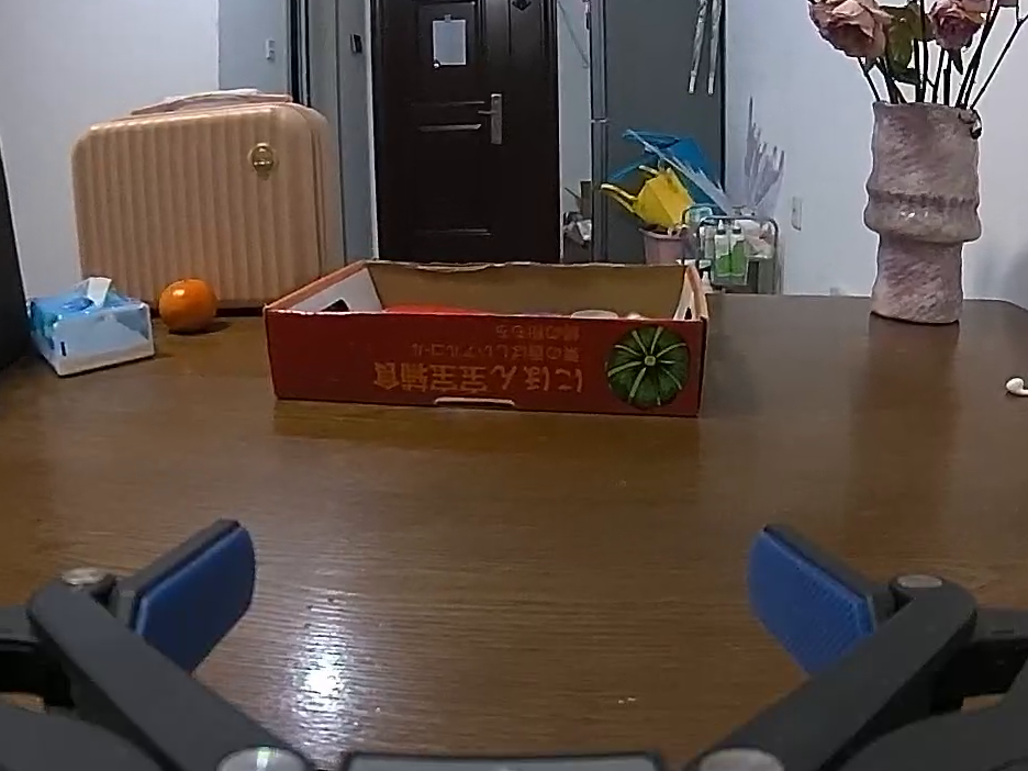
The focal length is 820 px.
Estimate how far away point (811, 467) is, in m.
0.481
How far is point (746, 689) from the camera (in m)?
0.281
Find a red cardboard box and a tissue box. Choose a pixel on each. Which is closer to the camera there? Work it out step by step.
Red cardboard box: pixel (383, 332), depth: about 58.5 cm
Tissue box: pixel (85, 326), depth: about 69.2 cm
Compare the depths: 58.5 < 69.2
Answer: red cardboard box
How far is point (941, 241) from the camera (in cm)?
78.5
